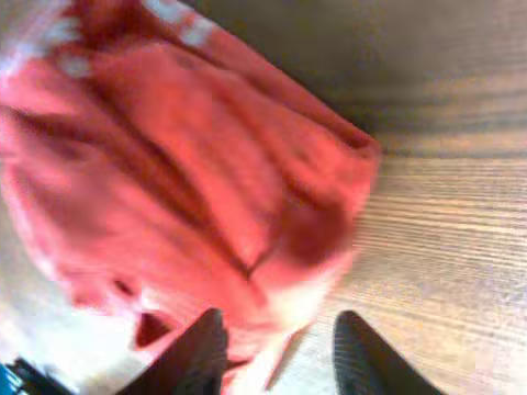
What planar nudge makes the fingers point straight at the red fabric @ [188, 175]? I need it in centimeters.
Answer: Left 4.1 cm; up 1.4 cm.
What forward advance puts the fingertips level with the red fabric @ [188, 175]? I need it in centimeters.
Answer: ~7.6 cm.
